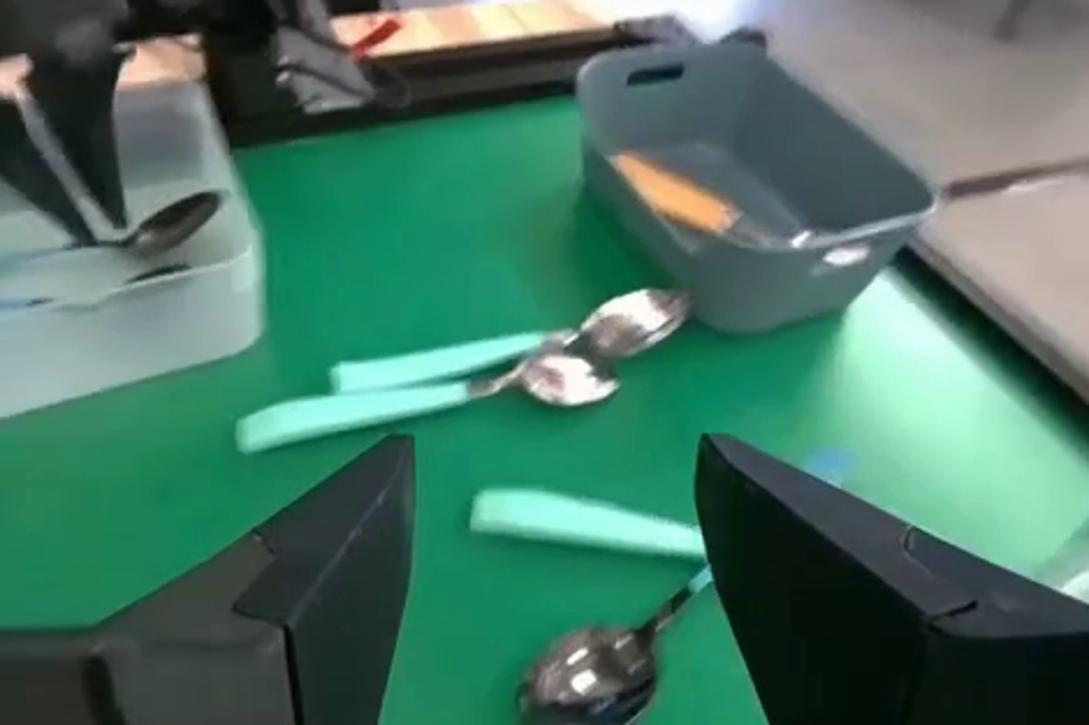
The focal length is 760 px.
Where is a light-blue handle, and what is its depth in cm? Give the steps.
Location: (300, 420)
Edges: (237, 434), (463, 383)
Apparent size = sqrt((463 - 237)**2 + (434 - 383)**2) = 232 px
True size ~ 11.0 cm
Depth = focal length * true size / apparent size = 760 * 11.0 / 232 = 36.0 cm
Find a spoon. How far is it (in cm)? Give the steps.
Location: (557, 374)
Edges: (245, 418), (601, 367)
Apparent size = sqrt((601 - 245)**2 + (418 - 367)**2) = 360 px
True size ~ 18.0 cm
Depth = focal length * true size / apparent size = 760 * 18.0 / 360 = 38.0 cm
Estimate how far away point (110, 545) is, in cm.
31.9
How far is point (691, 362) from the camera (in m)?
0.414
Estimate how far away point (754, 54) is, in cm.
50.7
